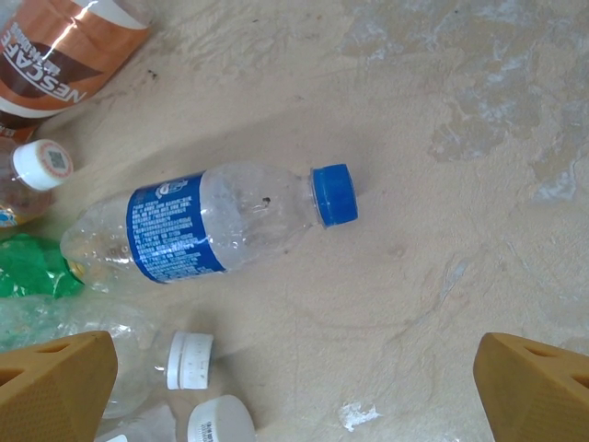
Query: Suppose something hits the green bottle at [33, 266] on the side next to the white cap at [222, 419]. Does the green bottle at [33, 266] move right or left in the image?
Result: left
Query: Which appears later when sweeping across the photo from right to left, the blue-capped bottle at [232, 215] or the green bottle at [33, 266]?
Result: the green bottle
